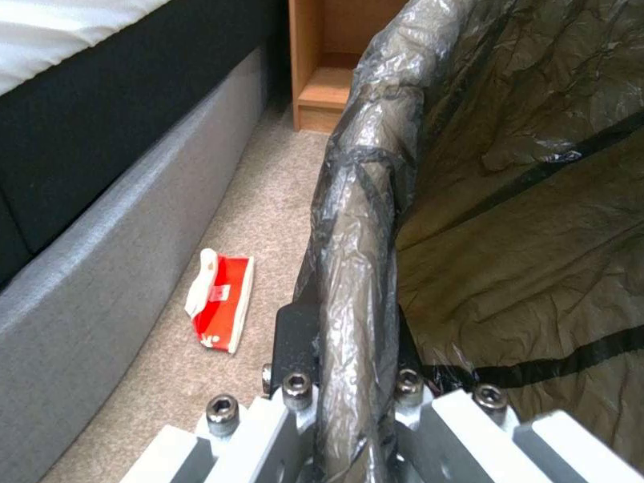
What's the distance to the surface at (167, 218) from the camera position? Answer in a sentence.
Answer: The range from the camera to the surface at (167, 218) is 0.612m.
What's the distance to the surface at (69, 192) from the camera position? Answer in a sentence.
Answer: The range from the camera to the surface at (69, 192) is 0.451m.
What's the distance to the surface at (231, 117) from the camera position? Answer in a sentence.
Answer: The range from the camera to the surface at (231, 117) is 0.835m.
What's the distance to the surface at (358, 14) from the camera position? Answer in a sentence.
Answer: The range from the camera to the surface at (358, 14) is 1.153m.
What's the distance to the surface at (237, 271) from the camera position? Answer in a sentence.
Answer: The range from the camera to the surface at (237, 271) is 0.670m.
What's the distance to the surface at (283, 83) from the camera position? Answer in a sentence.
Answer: The range from the camera to the surface at (283, 83) is 1.161m.
